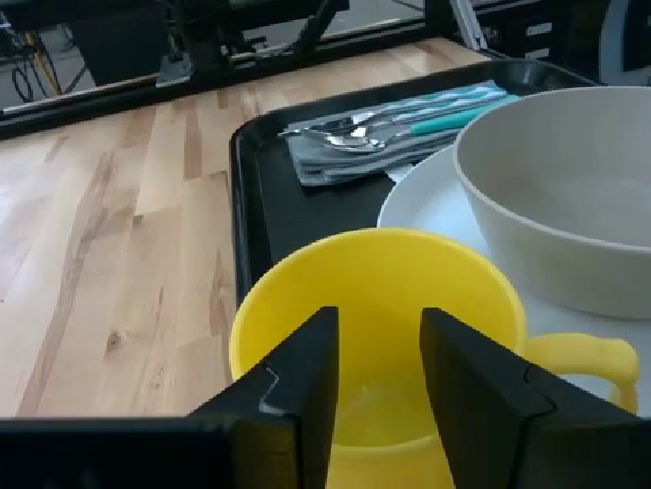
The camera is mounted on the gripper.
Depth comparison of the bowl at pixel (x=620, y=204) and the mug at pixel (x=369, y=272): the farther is the bowl.
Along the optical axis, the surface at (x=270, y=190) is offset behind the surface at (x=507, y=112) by 0.110 m.
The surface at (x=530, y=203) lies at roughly 0.292 m from the camera.
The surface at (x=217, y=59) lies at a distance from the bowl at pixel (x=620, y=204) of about 0.564 m.
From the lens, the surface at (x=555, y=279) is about 0.208 m away.
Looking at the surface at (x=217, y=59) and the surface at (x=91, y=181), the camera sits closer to the surface at (x=91, y=181).
